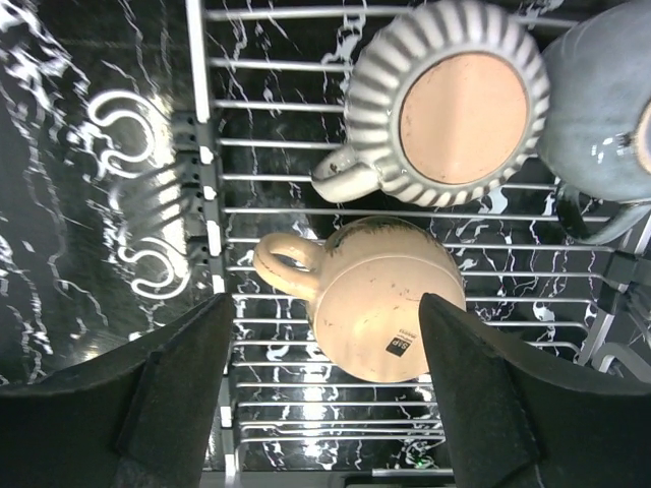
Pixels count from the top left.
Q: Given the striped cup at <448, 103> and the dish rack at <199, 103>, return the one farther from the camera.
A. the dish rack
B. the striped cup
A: A. the dish rack
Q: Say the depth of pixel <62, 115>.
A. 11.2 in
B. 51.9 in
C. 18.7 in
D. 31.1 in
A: A. 11.2 in
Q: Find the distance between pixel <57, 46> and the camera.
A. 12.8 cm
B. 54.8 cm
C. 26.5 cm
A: C. 26.5 cm
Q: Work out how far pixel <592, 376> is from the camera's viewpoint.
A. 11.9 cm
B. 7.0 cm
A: B. 7.0 cm
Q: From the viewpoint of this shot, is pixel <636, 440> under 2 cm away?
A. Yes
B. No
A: B. No
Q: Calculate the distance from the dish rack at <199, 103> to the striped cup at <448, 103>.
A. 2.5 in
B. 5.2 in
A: B. 5.2 in
